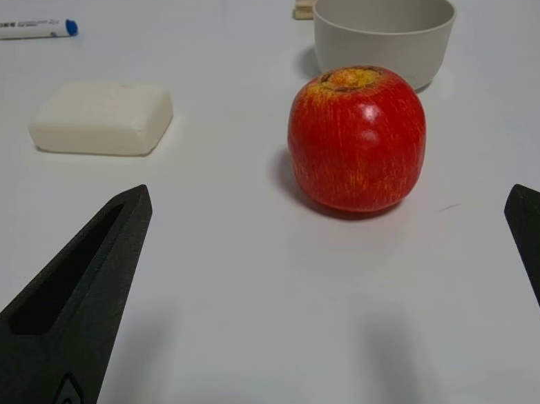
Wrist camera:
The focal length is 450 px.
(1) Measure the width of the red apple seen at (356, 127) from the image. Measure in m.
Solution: The red apple seen at (356, 127) is roughly 0.073m across.
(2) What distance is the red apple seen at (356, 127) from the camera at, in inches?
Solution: Along the camera's viewing axis, the red apple seen at (356, 127) is 8.7in out.
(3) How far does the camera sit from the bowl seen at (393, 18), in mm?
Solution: The estimated depth of the bowl seen at (393, 18) from the camera is 413mm.
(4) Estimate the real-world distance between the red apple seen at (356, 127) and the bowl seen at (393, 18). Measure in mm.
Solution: The 3D distance between the red apple seen at (356, 127) and the bowl seen at (393, 18) comes to 246mm.
